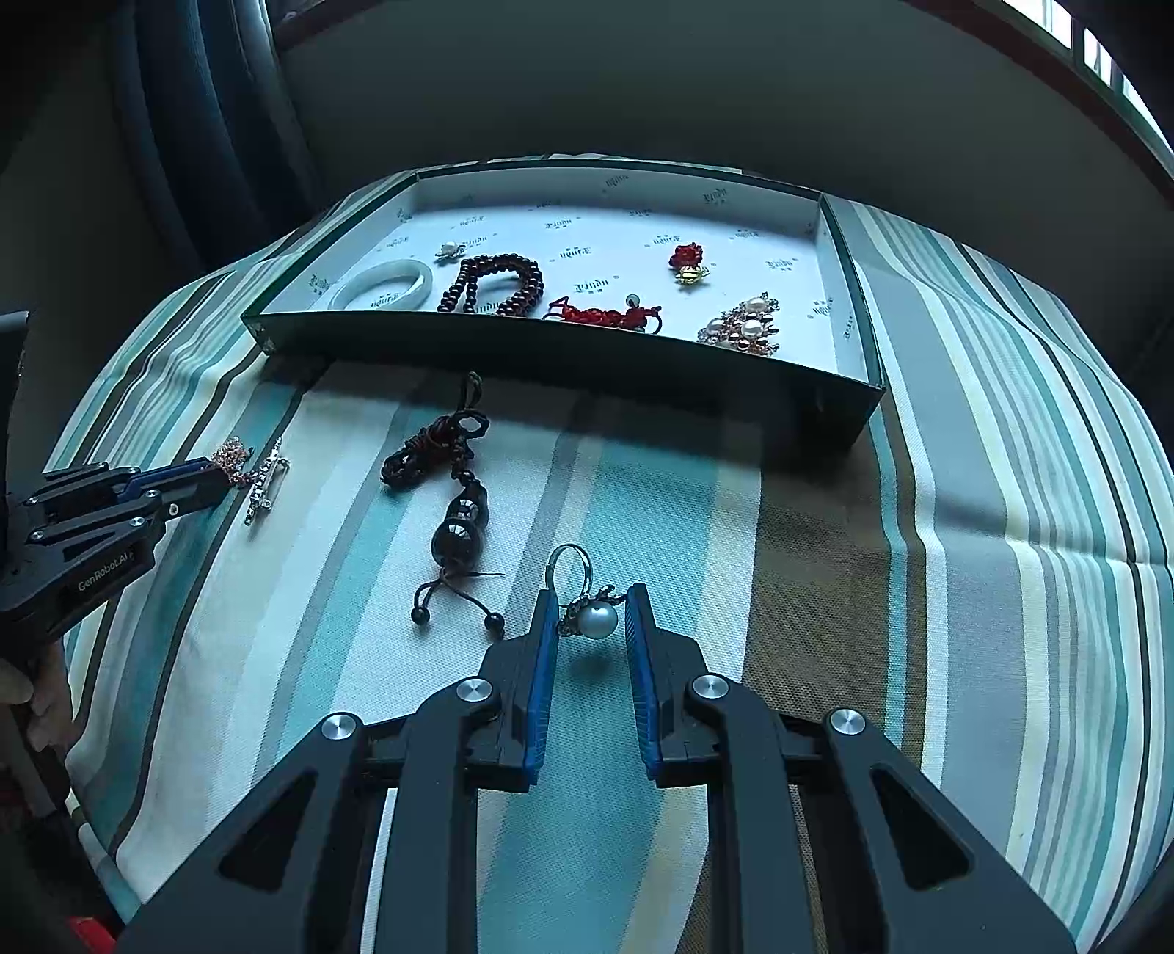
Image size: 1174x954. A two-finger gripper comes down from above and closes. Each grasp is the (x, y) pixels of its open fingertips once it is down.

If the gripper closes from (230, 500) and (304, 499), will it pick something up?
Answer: Yes

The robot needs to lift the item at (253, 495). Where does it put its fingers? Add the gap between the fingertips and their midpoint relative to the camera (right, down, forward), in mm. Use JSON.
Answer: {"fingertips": [[251, 488], [292, 483]], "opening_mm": 28, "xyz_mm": [-144, -3, 165]}

